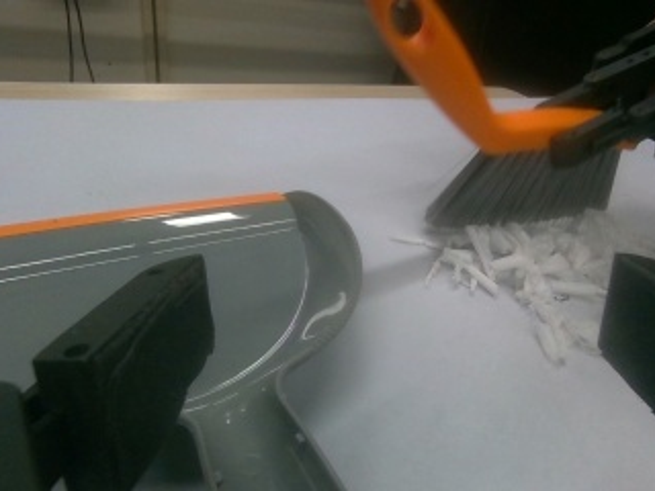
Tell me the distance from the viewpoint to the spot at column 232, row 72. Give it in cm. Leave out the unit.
151.1
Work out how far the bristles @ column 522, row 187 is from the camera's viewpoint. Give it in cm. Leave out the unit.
28.5
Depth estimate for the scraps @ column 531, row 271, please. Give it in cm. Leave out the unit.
26.6
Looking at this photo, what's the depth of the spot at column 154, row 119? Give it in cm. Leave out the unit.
34.6
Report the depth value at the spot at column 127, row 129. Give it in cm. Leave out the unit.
32.5
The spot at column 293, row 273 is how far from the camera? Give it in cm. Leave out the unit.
22.9
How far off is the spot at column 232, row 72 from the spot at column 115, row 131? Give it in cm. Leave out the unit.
130.3
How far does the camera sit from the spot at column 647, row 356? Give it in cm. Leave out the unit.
7.3
